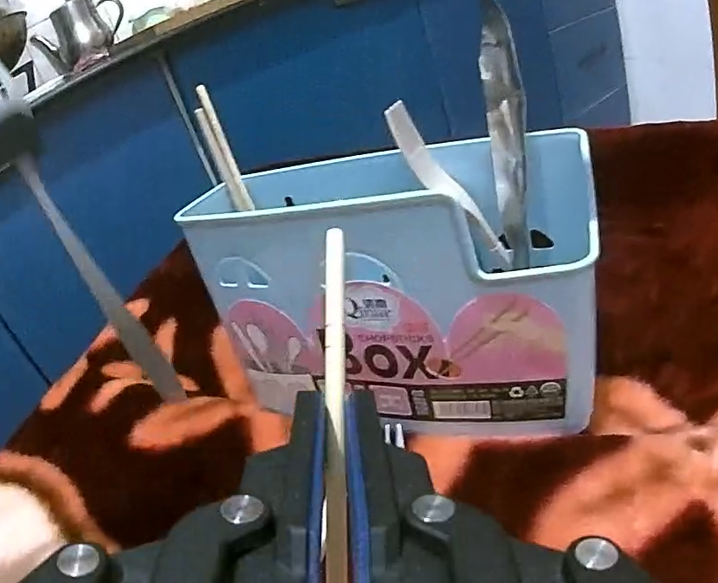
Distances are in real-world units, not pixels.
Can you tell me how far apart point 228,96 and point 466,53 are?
0.506 metres

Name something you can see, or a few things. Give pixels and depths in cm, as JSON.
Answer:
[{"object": "white spoon", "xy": [433, 173], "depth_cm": 23.4}, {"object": "chopstick", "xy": [333, 329], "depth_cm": 13.1}, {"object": "metal utensil", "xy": [502, 121], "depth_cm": 21.6}]

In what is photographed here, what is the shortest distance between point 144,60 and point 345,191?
531mm

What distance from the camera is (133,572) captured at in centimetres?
6.9

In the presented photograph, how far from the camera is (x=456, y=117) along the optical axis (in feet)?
3.281

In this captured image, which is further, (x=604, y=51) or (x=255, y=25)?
(x=604, y=51)

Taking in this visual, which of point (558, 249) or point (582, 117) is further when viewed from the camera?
point (582, 117)

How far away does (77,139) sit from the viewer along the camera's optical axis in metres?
0.618

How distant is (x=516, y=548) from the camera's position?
0.075m

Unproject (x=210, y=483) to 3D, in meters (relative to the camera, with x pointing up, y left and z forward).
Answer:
(-0.101, 0.076, 0.256)

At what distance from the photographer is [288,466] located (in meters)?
0.092

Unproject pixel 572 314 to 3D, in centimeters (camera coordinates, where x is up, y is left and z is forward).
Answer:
(-0.9, -8.4, 19.6)

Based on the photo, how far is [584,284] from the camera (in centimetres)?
19.1

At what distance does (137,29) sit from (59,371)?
2.449ft

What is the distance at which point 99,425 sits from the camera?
1.037ft

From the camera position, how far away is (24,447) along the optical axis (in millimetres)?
318

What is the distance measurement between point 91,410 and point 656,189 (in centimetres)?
43.6

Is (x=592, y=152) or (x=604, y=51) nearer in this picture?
(x=592, y=152)
